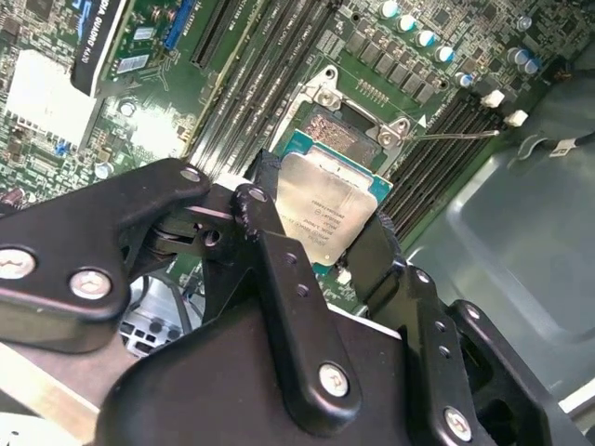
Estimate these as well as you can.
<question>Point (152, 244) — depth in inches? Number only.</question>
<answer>3.9</answer>
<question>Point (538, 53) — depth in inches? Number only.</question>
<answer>8.5</answer>
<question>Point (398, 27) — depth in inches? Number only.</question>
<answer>8.1</answer>
